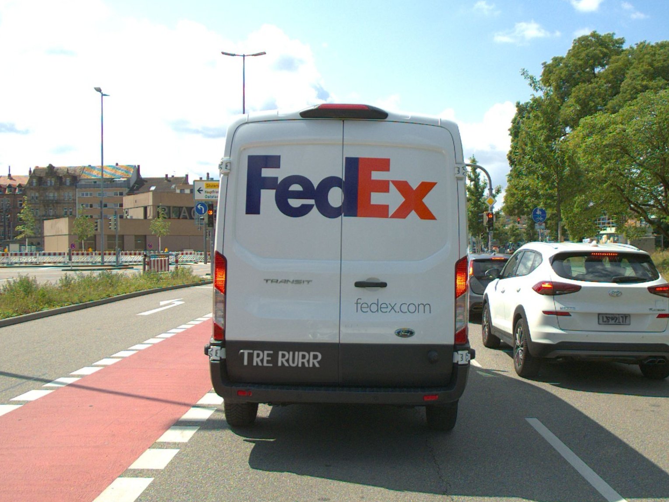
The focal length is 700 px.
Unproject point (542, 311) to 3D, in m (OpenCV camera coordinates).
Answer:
(2.45, 0.67, 8.19)

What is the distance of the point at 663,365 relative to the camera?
841cm

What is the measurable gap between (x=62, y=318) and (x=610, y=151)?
2470cm

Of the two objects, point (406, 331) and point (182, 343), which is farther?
point (182, 343)

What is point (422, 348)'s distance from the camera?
5.04 meters

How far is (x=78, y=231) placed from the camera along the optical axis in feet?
226

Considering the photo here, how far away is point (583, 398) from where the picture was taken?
747 cm

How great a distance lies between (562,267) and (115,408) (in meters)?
5.10

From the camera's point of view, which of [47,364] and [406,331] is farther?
[47,364]

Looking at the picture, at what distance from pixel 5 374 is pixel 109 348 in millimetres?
2133

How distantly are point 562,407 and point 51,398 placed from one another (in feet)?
17.4

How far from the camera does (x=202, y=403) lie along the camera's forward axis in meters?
7.11

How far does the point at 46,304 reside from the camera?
16036 mm

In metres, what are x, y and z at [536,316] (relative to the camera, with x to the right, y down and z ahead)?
(2.41, 0.74, 8.32)

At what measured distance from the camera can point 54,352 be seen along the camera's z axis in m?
10.4

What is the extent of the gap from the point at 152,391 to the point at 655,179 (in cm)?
3019

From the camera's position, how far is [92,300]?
17.9m

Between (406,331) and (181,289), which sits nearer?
(406,331)

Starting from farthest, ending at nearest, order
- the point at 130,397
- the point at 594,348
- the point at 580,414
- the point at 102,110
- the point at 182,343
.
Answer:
the point at 102,110 > the point at 182,343 > the point at 594,348 > the point at 130,397 > the point at 580,414

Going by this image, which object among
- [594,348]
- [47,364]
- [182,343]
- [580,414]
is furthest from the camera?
[182,343]

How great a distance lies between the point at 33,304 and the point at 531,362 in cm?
1152

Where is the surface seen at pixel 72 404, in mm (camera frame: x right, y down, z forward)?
(-2539, 1423, 6946)

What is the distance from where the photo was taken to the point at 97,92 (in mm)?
52618
